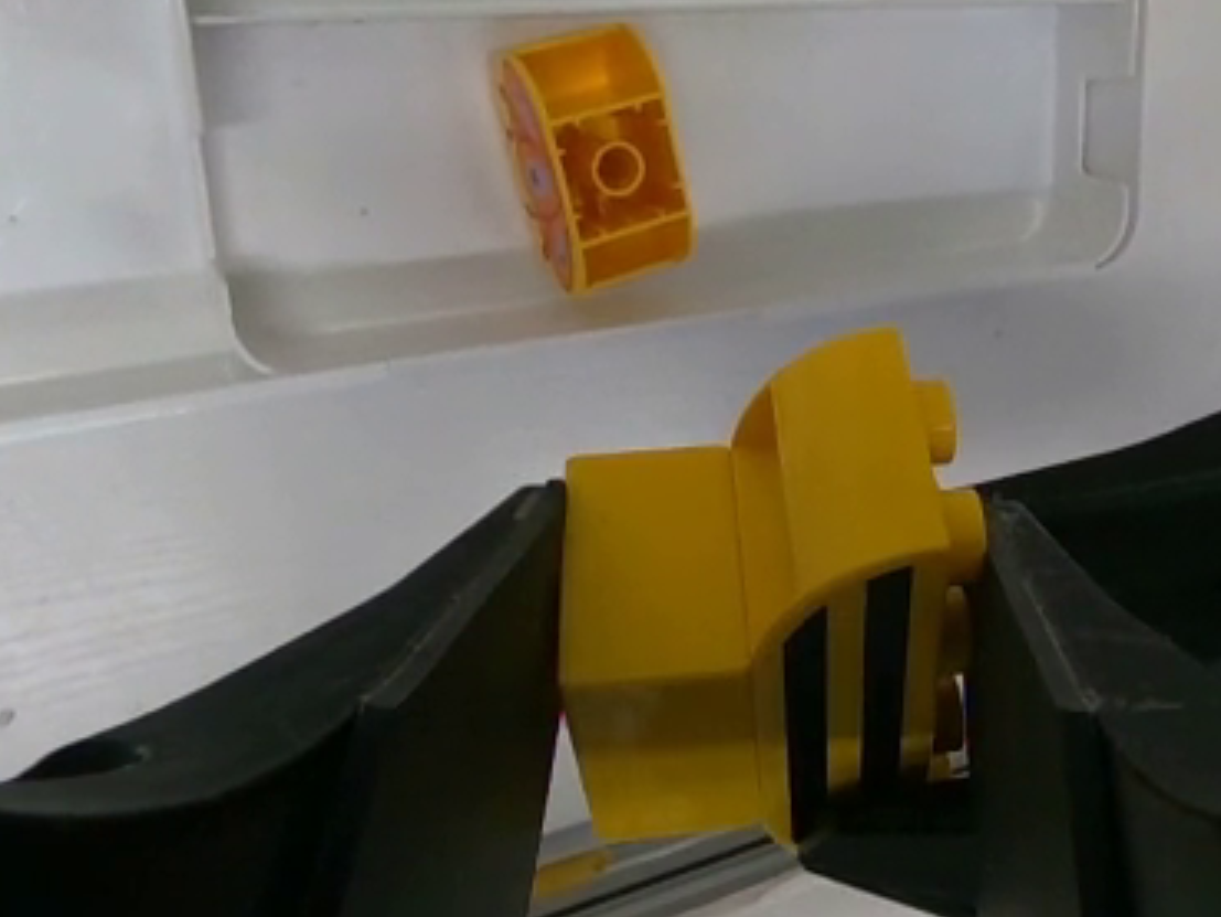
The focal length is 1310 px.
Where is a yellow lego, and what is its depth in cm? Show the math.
Location: (762, 607)
Edge pixels: (561, 656), (983, 545)
Apparent size = sqrt((983 - 561)^2 + (656 - 545)^2) = 436 px
Actual size: about 4.4 cm
Distance = focal length * actual size / apparent size = 1310 * 4.4 / 436 = 13.2 cm
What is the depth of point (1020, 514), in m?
0.135
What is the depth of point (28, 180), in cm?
29.4
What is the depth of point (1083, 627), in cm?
10.2
